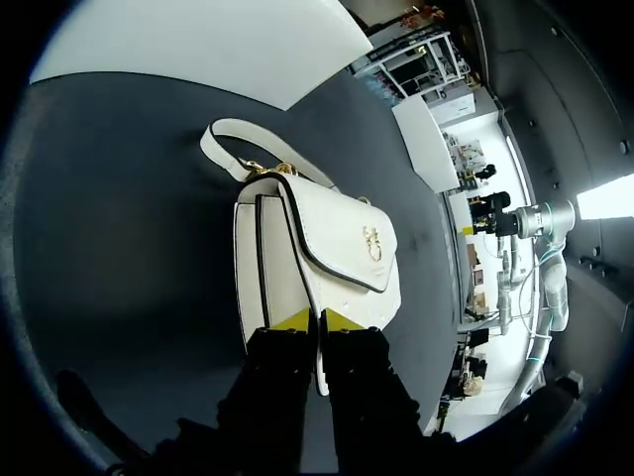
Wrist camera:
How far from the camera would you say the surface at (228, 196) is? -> Its depth is about 176 millimetres.
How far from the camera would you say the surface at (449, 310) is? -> Its depth is about 782 millimetres.
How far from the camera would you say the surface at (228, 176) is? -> Its depth is about 179 millimetres.
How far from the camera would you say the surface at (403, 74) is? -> Its depth is about 2557 millimetres.
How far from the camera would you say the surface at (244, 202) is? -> Its depth is about 145 millimetres.
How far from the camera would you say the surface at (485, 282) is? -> Its depth is about 3322 millimetres.
